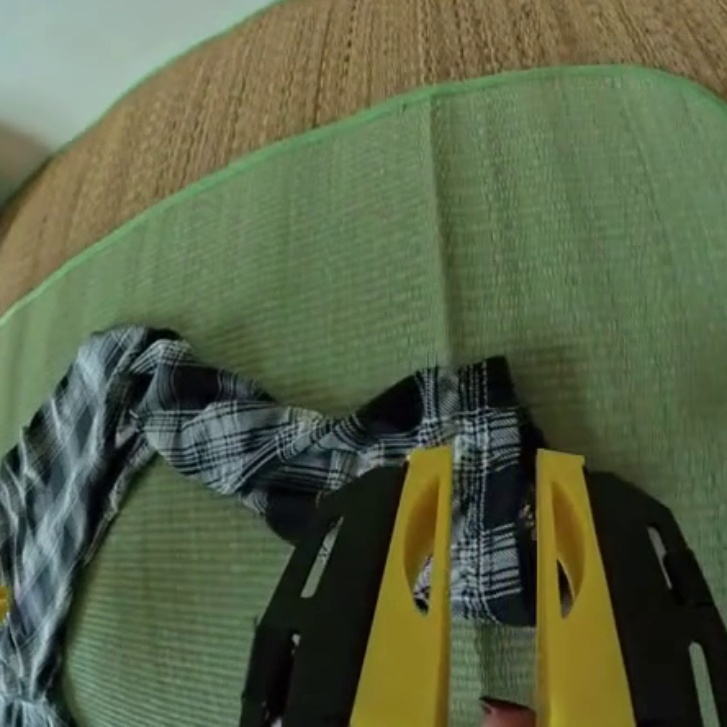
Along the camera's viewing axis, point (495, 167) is 290 millimetres out.
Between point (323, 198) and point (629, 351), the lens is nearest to point (629, 351).
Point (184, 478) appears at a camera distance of 340 millimetres.
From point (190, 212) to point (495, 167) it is 279 millimetres.
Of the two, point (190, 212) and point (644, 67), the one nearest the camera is point (644, 67).
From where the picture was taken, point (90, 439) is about 391 millimetres away.
